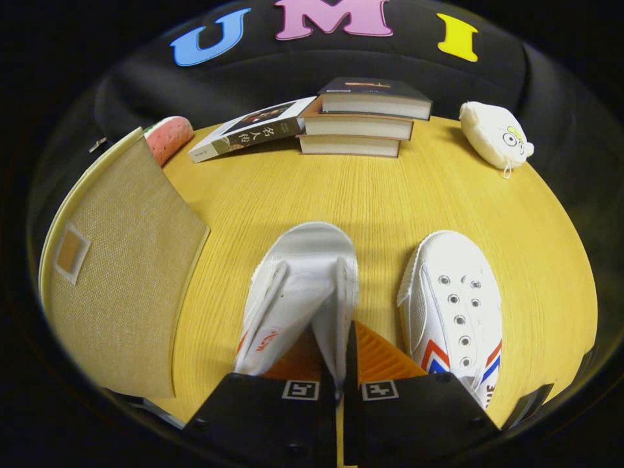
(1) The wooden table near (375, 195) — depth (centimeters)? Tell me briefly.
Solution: The distance between the lens and the wooden table near (375, 195) is 25.8 cm.
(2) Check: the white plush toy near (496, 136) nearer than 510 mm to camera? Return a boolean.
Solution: true
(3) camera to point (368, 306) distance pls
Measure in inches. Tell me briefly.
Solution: In this image, the depth of point (368, 306) is roughly 6.8 in.
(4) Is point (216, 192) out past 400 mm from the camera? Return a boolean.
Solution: false
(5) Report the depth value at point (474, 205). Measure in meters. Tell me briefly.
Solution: The z-distance from the camera to point (474, 205) is 0.226 m.
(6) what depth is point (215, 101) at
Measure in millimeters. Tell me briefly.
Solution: In this image, the depth of point (215, 101) is roughly 559 mm.
